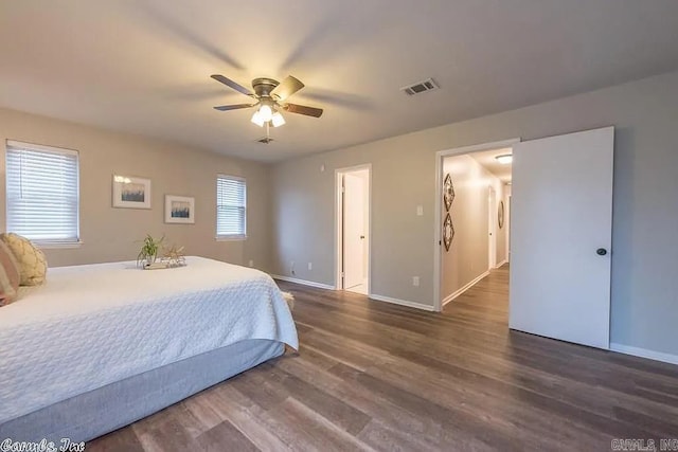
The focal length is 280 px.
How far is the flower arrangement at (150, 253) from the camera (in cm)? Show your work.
Endpoints: (153, 237), (144, 267)
Real size ≈ 30.8 cm
Apparent size = sqrt((153 - 144)^2 + (267 - 237)^2) = 31 px
Depth = focal length * real size / apparent size = 280 * 30.8 / 31 = 278.2 cm
